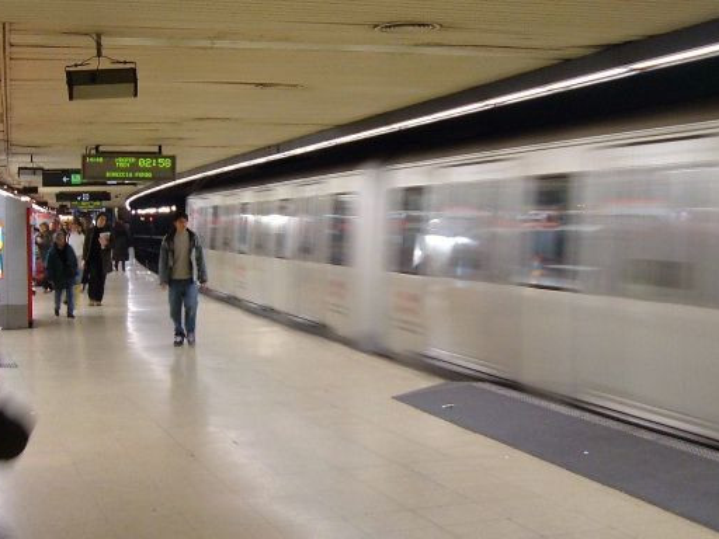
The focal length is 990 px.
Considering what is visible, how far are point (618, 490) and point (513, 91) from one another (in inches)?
176

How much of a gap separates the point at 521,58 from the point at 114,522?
4931 millimetres

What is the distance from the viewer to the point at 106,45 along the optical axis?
748 centimetres

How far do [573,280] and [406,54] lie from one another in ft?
7.38

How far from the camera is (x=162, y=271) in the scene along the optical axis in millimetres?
12549

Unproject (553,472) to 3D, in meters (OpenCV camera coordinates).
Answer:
(1.24, 1.29, 6.23)

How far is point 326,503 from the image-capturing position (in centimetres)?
559

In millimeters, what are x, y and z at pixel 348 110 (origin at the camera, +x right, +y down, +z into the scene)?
(-122, -1869, 11570)

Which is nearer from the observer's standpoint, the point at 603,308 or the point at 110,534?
the point at 110,534

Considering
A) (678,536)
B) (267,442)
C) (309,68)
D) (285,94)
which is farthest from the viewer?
(285,94)

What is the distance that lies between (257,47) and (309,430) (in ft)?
9.69

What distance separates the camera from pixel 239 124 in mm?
13134

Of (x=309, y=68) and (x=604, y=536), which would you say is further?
(x=309, y=68)

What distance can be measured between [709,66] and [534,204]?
6.13 ft

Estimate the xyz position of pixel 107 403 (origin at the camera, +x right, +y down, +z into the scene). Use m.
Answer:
(-2.18, 1.16, 8.58)

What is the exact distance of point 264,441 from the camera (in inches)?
280

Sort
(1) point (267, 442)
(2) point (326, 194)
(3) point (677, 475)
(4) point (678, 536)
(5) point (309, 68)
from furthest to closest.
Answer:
(2) point (326, 194), (5) point (309, 68), (1) point (267, 442), (3) point (677, 475), (4) point (678, 536)

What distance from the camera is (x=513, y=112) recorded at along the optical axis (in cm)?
1124

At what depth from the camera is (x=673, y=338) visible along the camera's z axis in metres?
6.59

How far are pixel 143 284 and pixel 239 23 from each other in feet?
67.0

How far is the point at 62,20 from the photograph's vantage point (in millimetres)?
6548

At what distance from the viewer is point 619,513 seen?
17.6ft

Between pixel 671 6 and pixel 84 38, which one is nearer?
pixel 671 6
